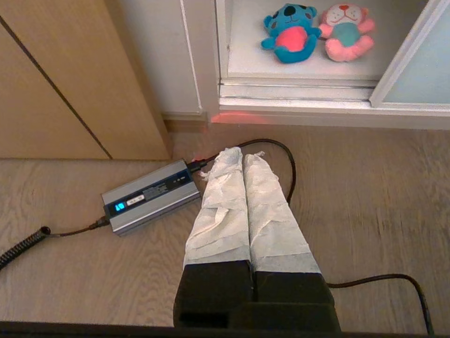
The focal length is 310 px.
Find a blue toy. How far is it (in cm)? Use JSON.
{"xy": [292, 32], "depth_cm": 79.3}
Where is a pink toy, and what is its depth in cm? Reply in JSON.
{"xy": [347, 31], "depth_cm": 79.0}
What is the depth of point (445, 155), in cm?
79.2
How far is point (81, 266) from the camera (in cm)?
74.7
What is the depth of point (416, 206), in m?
0.742
